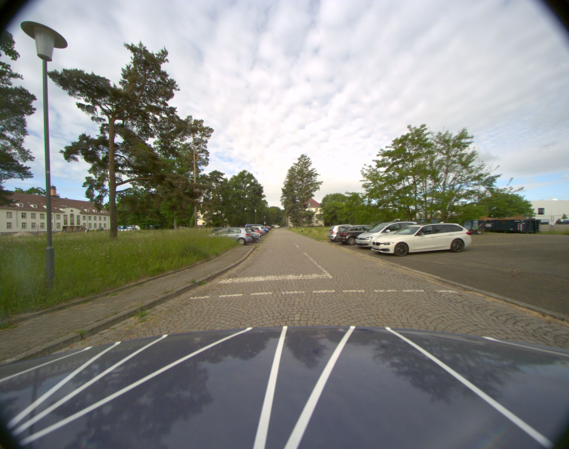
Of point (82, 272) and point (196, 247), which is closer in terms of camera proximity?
point (82, 272)

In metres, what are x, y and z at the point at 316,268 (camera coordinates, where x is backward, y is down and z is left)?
(-7.70, 1.59, -1.19)

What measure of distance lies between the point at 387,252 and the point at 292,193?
7170 centimetres

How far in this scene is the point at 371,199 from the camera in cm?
1970

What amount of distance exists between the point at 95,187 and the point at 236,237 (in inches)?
2283

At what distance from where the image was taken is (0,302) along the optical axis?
11.6 feet

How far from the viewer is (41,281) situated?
389 centimetres

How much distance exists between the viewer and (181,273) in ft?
22.5

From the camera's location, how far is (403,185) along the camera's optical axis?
1955cm

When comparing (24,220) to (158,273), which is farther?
(24,220)

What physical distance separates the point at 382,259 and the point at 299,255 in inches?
163

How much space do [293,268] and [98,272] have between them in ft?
19.0

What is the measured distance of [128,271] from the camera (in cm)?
558

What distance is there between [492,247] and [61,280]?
17.8m

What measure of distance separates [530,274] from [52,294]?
12.2m

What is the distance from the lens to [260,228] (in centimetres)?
3450

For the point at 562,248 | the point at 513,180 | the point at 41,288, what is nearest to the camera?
the point at 41,288

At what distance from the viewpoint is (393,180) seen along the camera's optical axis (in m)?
19.1

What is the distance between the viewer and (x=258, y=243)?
18.8m

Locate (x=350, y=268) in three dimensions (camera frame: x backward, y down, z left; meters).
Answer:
(-7.72, 1.60, -2.48)

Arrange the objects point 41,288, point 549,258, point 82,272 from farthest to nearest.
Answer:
point 549,258 > point 82,272 > point 41,288

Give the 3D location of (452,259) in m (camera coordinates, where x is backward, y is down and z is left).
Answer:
(-8.48, 1.41, -7.06)

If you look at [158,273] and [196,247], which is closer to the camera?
[158,273]
